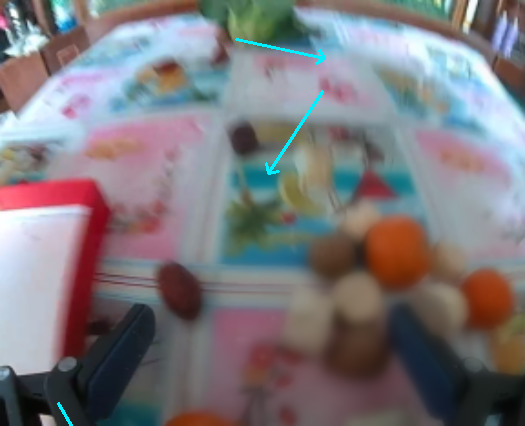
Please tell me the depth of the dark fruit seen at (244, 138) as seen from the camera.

~17.6 cm

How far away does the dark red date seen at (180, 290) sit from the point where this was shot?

~11.7 cm

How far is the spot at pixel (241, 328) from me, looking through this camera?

~11.7 cm

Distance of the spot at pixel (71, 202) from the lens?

~12.8 cm

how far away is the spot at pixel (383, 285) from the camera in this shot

~11.5 cm

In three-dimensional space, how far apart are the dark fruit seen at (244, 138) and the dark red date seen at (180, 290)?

~10.5 cm

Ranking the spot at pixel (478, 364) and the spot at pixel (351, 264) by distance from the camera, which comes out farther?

the spot at pixel (351, 264)

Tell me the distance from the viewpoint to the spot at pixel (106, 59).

~32.6 cm

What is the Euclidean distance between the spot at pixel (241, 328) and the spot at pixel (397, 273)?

~7.5 cm

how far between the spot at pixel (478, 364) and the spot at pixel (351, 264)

~7.4 cm

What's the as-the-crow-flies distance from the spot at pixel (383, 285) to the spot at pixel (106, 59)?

~45.8 cm

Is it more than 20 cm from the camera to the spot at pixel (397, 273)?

no

